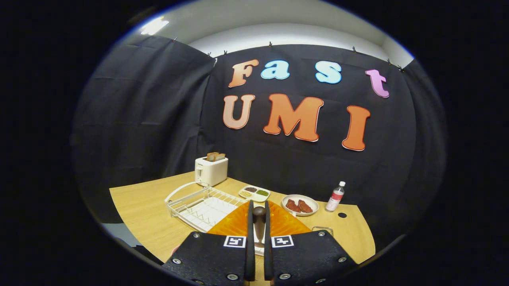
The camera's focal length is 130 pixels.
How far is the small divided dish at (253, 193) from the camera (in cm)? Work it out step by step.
Actual span ~ 15.6 cm
Edge pixels: (239, 190), (268, 196)
Span in pixels = sqrt((268 - 239)**2 + (196 - 190)**2) = 30 px
Depth = focal length * actual span / span in pixels = 130 * 15.6 / 30 = 67.6 cm
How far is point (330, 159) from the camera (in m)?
0.66
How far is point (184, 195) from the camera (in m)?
0.50
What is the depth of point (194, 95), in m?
1.02
